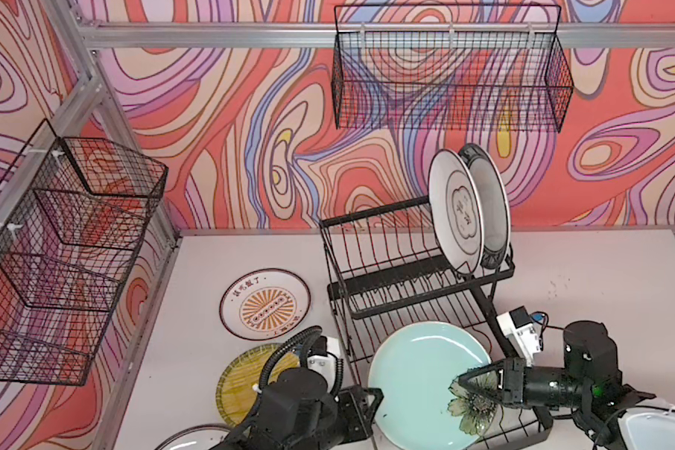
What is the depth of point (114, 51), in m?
0.943
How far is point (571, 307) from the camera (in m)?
1.143
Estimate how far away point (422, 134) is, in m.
1.097
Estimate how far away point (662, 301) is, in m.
1.120
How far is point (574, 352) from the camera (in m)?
0.711
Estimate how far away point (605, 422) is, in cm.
68.4
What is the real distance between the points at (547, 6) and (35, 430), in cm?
105.2
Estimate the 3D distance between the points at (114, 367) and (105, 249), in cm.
31.0
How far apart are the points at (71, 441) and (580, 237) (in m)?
1.081
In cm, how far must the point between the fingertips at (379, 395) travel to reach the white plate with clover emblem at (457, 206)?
32.1
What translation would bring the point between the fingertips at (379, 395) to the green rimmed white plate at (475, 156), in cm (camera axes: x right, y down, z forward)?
14.8, -36.2, 7.2
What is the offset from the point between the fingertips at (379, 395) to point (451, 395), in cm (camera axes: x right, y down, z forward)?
10.6, 0.6, 2.4
